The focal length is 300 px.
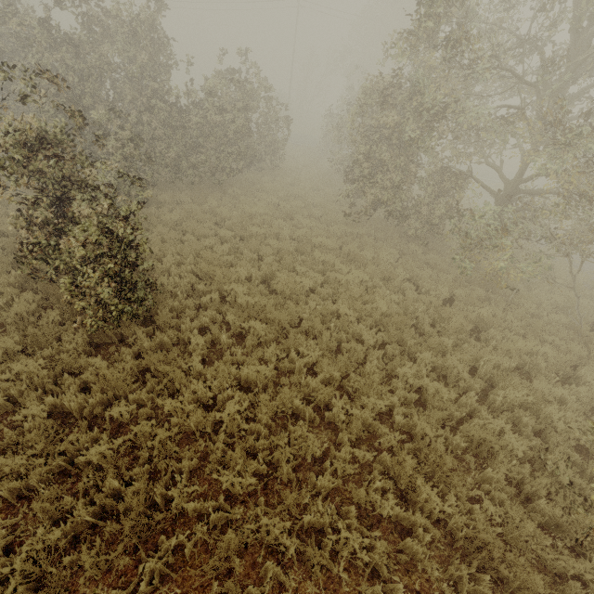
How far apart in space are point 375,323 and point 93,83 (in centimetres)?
1359

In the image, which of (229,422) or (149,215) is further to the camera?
(149,215)

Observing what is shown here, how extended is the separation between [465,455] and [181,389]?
527 cm

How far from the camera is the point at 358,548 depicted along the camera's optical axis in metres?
3.96

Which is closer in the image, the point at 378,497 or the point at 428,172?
the point at 378,497

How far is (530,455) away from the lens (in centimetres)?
515

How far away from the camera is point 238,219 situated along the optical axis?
442 inches

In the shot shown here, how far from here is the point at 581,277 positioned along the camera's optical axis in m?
12.1

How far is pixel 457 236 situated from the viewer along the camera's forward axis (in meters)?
9.65

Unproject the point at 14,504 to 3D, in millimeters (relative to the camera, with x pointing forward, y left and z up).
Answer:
(3992, 3799, -2788)

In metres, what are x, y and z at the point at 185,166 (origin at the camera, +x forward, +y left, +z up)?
(12.84, 4.84, 5.64)

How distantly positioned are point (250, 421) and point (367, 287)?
5.74m

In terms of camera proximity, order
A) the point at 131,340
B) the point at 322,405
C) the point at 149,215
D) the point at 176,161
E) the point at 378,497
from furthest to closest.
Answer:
the point at 176,161, the point at 149,215, the point at 131,340, the point at 322,405, the point at 378,497

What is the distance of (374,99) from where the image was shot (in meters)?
10.8

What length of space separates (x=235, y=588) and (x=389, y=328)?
556 cm

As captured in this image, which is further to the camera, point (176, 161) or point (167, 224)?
point (176, 161)

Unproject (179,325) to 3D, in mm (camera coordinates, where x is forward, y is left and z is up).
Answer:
(7027, 2778, -670)

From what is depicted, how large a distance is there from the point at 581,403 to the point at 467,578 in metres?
5.04

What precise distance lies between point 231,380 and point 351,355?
2645 mm

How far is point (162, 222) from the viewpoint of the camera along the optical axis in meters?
10.6

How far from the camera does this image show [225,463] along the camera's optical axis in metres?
4.73

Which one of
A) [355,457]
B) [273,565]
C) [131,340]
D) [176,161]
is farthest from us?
[176,161]

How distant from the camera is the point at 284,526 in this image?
403 centimetres
